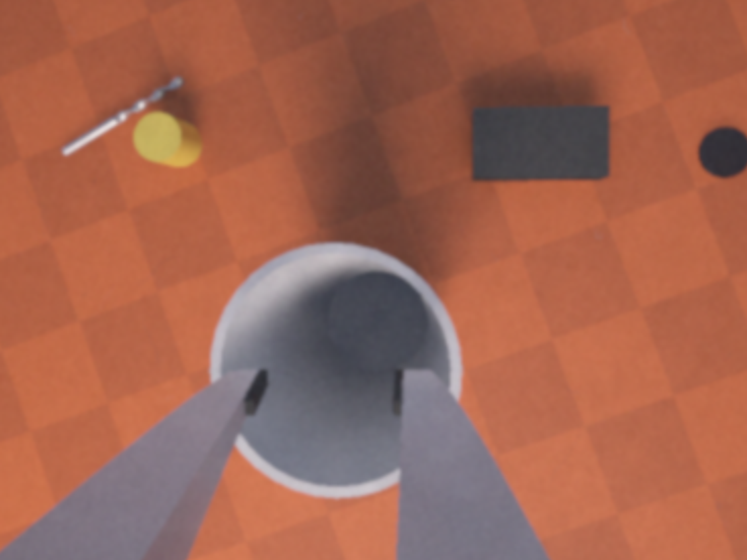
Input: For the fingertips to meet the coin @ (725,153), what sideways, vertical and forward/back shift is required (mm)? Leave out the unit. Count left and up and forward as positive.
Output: (-159, 43, 119)
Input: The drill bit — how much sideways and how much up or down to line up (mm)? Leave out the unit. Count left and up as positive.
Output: (116, 56)
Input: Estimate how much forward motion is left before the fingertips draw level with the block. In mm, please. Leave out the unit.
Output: 110
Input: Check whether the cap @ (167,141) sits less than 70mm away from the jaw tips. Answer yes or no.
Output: No
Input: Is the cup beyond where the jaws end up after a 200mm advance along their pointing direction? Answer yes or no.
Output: No
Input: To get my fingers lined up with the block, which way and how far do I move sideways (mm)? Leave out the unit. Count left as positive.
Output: -75
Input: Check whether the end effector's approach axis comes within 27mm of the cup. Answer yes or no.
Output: No
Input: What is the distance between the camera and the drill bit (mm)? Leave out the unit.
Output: 282
